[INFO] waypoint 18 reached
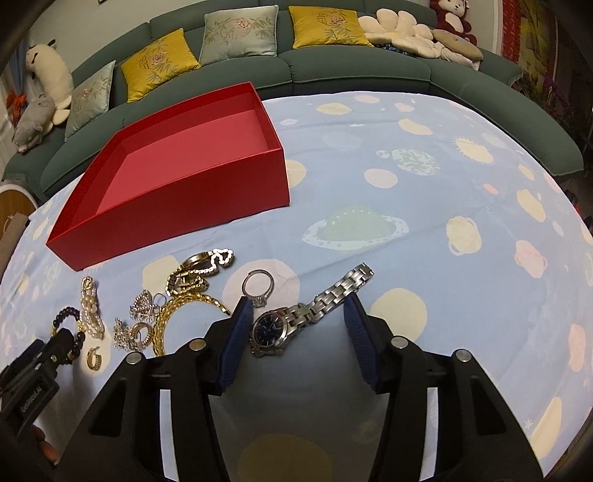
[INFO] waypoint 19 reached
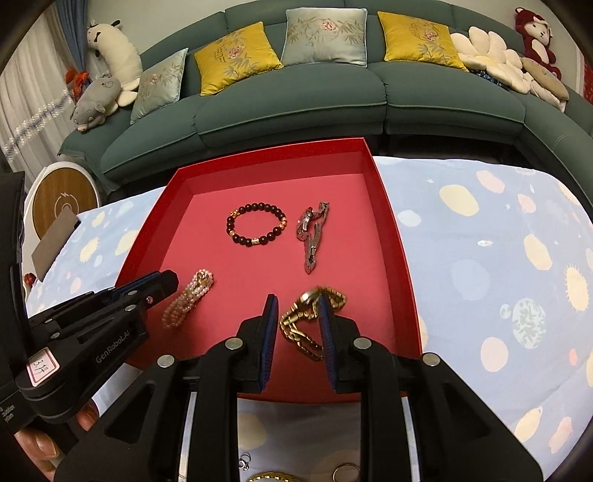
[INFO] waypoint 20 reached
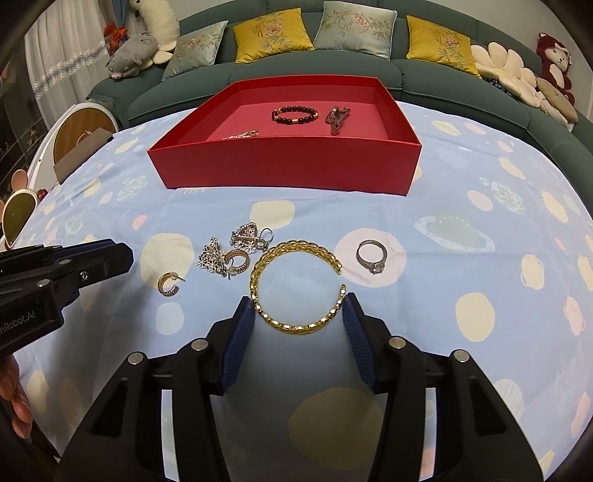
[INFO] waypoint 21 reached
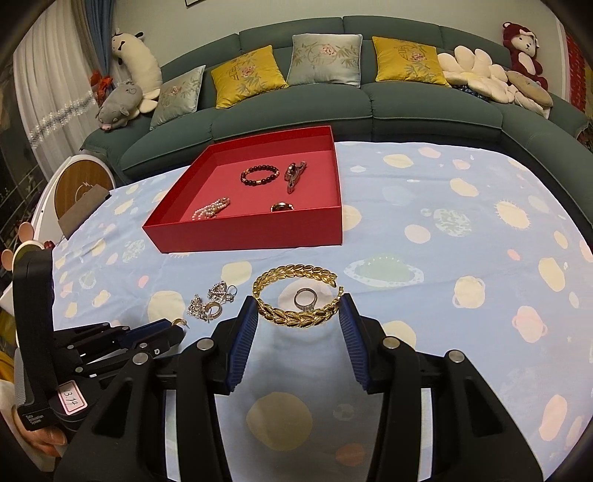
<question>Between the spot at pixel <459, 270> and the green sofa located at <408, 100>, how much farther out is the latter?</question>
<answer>54.7cm</answer>
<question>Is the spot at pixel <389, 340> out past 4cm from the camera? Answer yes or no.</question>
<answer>yes</answer>
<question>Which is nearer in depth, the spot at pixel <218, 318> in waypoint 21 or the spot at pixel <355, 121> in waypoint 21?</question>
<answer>the spot at pixel <218, 318> in waypoint 21</answer>
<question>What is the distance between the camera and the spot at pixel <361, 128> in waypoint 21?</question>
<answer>82.8cm</answer>
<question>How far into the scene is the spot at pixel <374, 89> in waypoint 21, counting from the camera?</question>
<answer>82.4cm</answer>
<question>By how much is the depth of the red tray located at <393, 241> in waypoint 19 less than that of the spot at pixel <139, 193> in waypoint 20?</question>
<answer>6.7cm</answer>
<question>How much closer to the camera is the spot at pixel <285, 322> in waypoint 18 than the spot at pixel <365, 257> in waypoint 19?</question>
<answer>7.7cm</answer>
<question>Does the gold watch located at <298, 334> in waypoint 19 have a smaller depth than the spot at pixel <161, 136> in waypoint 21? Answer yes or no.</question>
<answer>yes</answer>
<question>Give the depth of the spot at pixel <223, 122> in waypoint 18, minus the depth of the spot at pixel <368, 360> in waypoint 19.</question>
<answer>22.4cm</answer>
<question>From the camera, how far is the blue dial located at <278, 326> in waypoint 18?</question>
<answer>11.2cm</answer>
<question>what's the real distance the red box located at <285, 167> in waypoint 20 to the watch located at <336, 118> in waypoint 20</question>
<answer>14.1cm</answer>
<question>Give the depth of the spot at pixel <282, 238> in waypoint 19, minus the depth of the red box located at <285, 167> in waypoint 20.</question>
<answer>4.8cm</answer>
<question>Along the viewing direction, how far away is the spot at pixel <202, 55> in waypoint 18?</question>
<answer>82.9cm</answer>
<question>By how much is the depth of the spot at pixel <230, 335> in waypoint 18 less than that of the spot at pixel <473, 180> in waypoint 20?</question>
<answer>9.9cm</answer>
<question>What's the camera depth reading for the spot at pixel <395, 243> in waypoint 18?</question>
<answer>14.4cm</answer>
